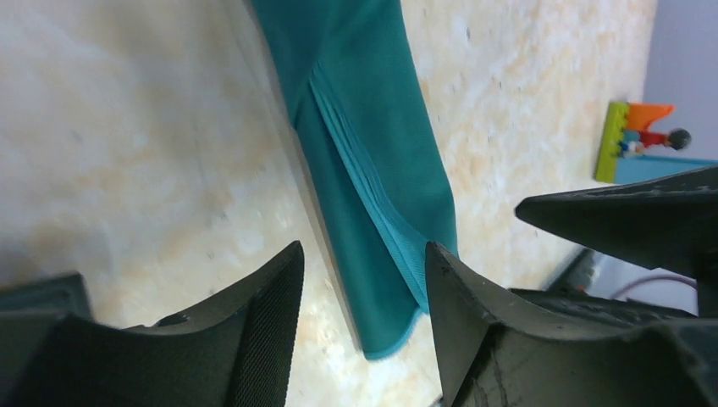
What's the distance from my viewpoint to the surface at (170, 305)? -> Approx. 0.162 m
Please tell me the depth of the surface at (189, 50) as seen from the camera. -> Approx. 0.142 m
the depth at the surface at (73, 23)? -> Approx. 0.119 m
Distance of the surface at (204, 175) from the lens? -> Approx. 0.157 m
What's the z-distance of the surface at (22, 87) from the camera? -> Approx. 0.115 m
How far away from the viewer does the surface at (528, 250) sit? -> Approx. 0.388 m
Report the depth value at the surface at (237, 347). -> Approx. 0.073 m
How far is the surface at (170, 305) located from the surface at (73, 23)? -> Approx. 0.114 m
